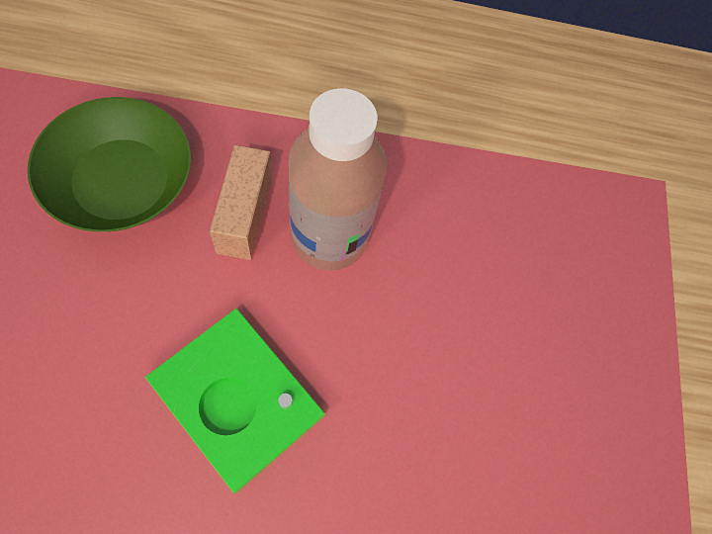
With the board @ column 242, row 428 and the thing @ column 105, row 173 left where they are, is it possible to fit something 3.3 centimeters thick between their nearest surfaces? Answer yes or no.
Yes.
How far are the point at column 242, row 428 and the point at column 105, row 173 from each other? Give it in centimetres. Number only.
18.2
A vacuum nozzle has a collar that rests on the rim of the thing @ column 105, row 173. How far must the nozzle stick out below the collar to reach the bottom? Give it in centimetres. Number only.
2.0
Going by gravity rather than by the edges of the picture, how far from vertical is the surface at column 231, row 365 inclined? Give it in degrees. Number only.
90
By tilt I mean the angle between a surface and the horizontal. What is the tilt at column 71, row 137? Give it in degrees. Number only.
48
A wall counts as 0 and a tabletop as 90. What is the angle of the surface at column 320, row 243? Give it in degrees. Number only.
0
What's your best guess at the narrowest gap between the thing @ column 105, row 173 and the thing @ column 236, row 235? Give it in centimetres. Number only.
2.4
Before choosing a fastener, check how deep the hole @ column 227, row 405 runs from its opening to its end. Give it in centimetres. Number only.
0.8
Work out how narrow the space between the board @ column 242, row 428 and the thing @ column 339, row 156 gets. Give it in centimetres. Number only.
5.1
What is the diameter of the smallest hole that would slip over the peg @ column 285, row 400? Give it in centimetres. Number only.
0.7
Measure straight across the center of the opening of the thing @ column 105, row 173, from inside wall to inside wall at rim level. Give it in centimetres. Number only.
9.1
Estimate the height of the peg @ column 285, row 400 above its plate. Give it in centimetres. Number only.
0.6
